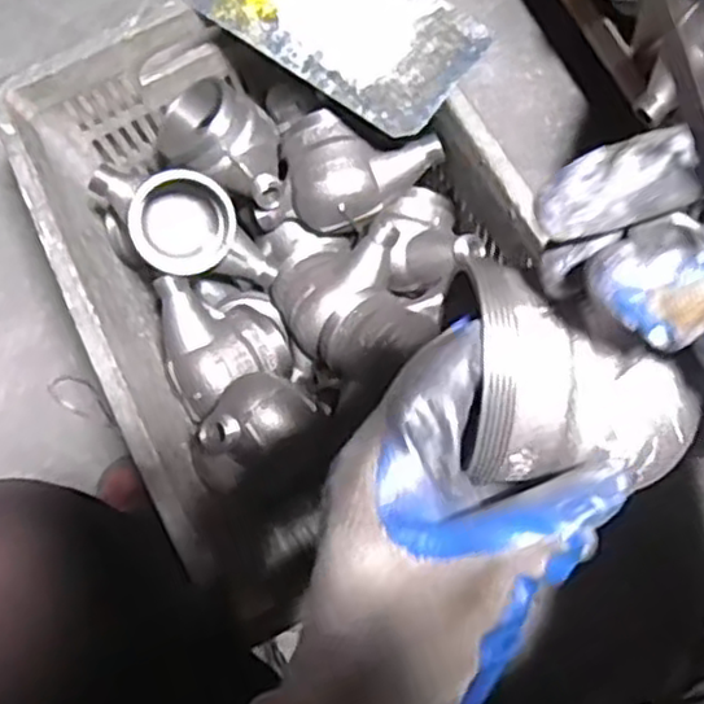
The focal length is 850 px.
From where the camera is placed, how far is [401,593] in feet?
0.76

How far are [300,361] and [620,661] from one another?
39.4cm

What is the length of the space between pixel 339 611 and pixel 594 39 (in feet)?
2.38

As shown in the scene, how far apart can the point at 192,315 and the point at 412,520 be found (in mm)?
477

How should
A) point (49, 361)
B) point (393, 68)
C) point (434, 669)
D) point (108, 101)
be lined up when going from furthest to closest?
point (49, 361), point (108, 101), point (393, 68), point (434, 669)

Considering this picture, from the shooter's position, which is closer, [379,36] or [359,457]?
[359,457]

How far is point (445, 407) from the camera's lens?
9.87 inches

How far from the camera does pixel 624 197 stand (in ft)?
0.74

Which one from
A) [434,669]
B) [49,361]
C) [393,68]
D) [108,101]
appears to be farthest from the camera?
[49,361]

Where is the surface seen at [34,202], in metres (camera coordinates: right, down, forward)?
(-0.232, -0.110, 0.644)

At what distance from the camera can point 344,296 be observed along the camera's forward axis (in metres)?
0.69

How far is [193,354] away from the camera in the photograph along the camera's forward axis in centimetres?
67.6

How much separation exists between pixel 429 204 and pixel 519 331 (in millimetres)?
491

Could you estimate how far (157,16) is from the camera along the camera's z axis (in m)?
0.69

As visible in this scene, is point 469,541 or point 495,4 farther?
point 495,4

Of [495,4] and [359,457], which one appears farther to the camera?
[495,4]

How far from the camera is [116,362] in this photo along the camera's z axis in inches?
23.70

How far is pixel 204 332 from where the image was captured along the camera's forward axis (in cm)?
69.1

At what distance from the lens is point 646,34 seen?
2.495 feet

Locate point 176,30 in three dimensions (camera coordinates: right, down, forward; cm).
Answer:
(-14.2, -26.2, 69.9)

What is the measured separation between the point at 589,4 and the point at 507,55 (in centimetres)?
16.9

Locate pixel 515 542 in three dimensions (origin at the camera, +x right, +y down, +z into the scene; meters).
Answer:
(0.046, 0.054, 0.237)

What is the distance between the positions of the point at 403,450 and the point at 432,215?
512 millimetres
